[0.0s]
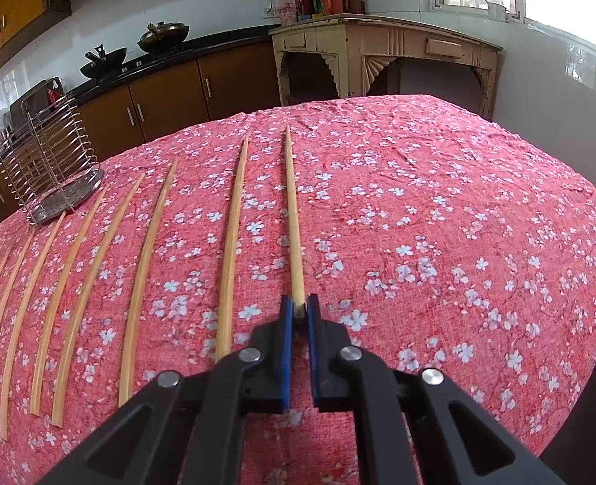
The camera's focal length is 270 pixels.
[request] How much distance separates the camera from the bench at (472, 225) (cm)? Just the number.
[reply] 16.3
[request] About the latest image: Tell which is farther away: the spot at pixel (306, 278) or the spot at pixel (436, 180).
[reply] spot at pixel (436, 180)
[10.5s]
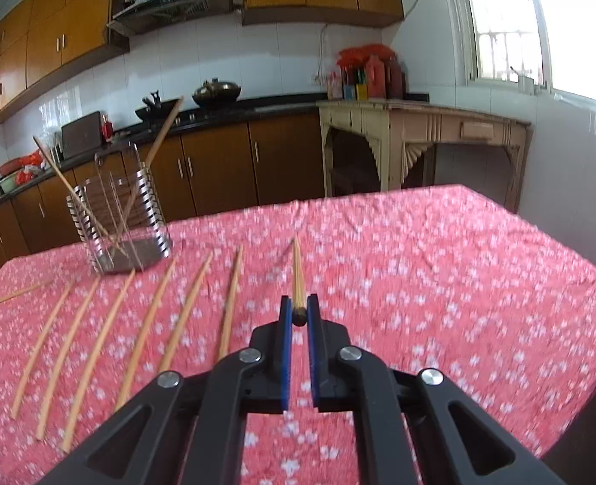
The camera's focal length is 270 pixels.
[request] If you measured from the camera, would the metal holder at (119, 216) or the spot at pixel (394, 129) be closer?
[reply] metal holder at (119, 216)
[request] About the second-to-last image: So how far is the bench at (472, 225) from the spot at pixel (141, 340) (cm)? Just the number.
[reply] 22.9
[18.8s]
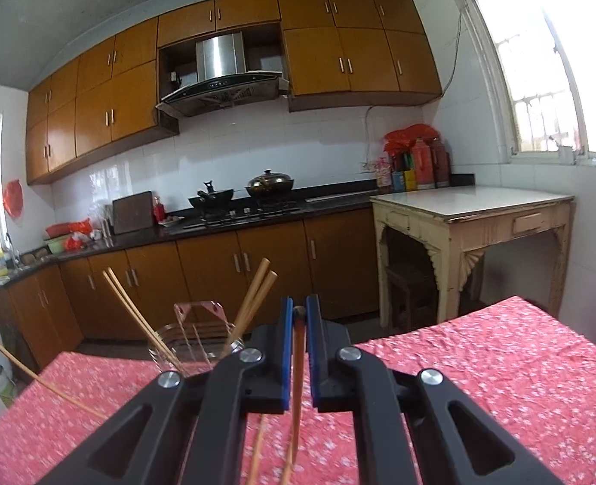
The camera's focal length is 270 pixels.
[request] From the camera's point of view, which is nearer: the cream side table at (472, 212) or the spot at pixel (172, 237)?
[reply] cream side table at (472, 212)
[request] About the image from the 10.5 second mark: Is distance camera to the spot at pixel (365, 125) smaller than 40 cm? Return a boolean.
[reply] false
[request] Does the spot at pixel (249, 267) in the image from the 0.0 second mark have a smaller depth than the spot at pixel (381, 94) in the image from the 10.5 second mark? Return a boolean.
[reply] true
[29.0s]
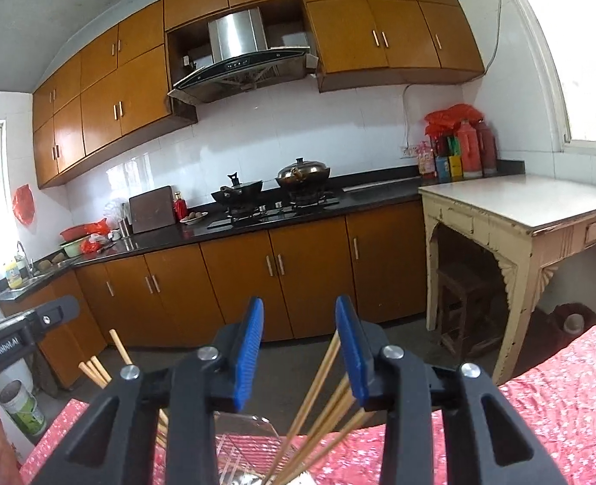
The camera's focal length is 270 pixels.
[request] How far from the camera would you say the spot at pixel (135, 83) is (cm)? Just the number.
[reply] 124.1
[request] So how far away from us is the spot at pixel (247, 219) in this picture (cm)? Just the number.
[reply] 139.9
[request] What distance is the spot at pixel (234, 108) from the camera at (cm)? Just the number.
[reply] 164.9
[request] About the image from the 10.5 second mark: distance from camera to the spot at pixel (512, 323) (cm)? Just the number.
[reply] 19.5
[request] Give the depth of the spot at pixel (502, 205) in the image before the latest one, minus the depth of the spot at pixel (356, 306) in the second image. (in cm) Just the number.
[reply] 41.6
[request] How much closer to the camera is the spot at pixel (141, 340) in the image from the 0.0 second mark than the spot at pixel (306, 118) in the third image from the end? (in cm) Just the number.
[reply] 124.6
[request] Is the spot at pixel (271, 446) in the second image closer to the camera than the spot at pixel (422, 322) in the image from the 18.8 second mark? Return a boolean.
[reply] true
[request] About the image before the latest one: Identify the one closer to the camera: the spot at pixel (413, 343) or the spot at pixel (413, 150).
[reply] spot at pixel (413, 343)
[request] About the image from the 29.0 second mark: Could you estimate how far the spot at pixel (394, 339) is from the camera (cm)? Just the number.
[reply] 132.7
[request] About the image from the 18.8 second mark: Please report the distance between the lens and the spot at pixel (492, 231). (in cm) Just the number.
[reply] 68.2
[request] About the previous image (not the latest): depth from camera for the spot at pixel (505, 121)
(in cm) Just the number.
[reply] 108.4
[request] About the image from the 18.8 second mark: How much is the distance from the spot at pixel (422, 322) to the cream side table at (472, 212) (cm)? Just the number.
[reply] 77.3
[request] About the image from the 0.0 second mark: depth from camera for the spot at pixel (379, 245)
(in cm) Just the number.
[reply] 15.9
